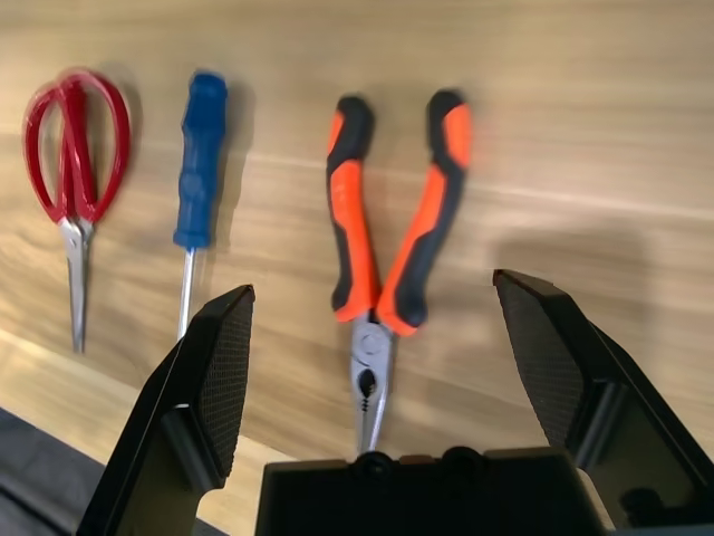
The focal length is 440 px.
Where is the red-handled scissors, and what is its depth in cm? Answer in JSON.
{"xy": [75, 209], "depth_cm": 28.3}
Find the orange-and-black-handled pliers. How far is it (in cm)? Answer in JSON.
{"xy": [380, 313], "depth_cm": 18.7}
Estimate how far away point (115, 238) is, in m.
0.272
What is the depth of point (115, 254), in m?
0.272
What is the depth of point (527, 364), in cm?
11.3
